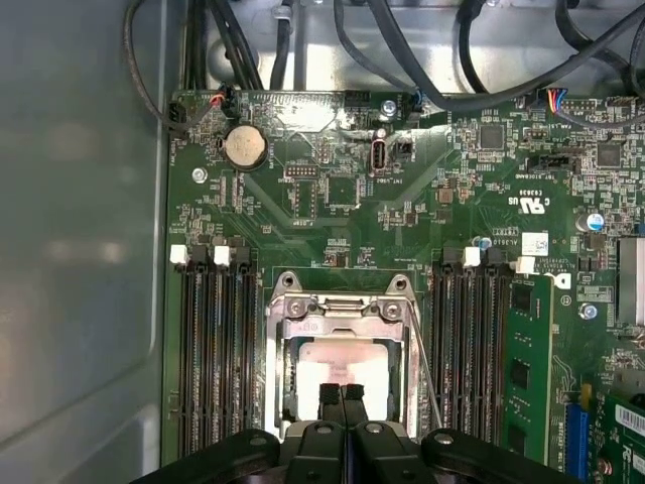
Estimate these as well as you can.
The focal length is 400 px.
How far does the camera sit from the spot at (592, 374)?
The depth is 195 millimetres.

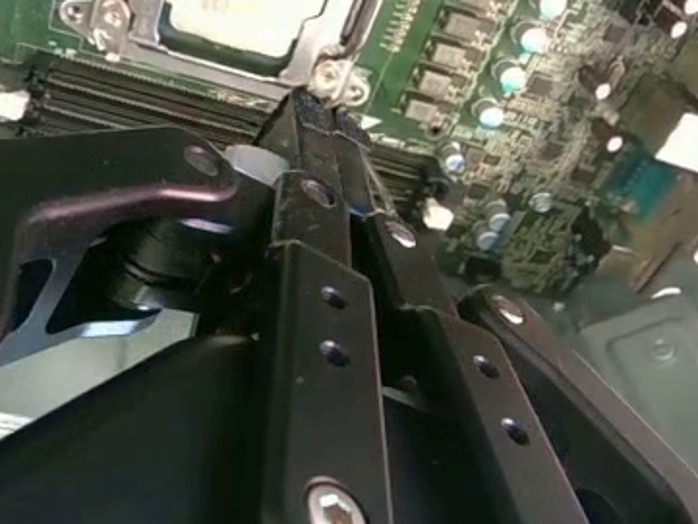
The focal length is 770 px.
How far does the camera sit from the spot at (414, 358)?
The depth is 101 millimetres.

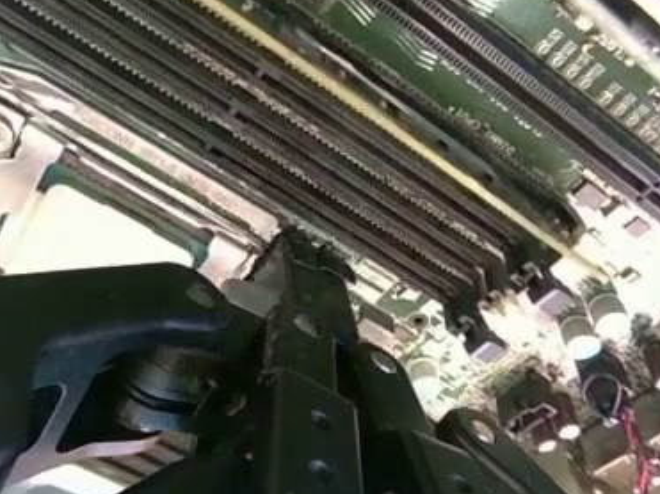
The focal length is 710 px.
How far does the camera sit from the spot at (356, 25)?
The depth is 144 millimetres.

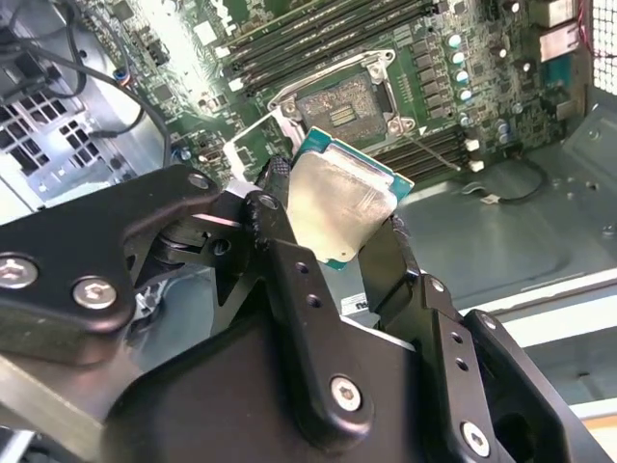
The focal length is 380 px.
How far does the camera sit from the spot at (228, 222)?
The depth is 104 millimetres.

